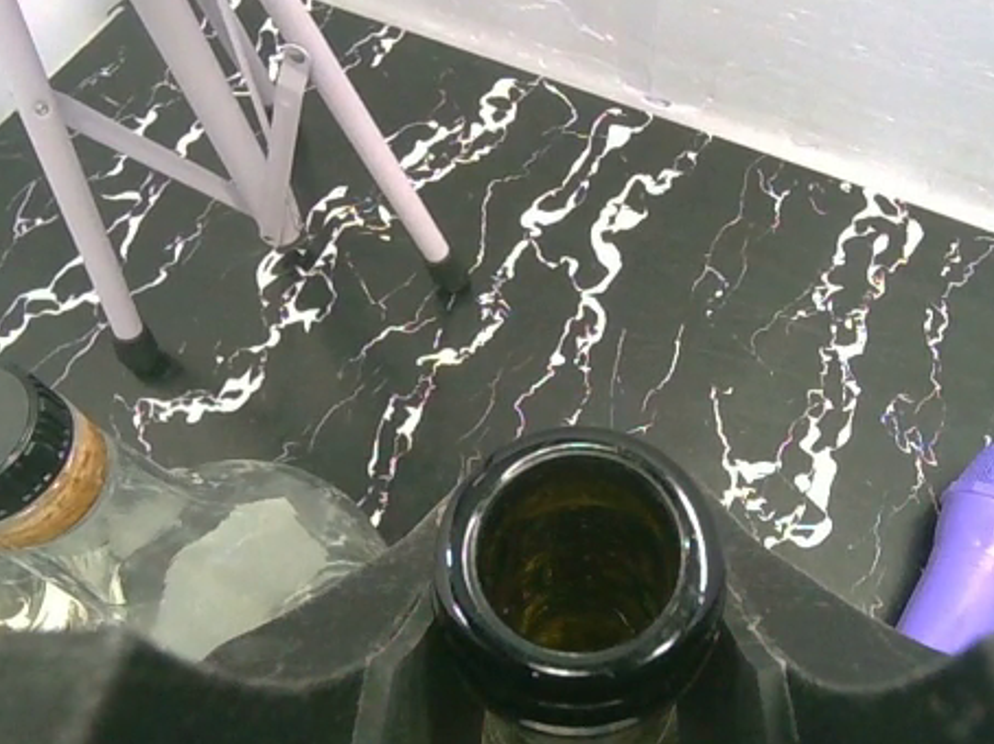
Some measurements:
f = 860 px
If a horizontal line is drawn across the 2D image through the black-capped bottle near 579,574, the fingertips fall above it.
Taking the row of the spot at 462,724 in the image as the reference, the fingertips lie above it.
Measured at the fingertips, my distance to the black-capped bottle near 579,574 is 2.2 centimetres.
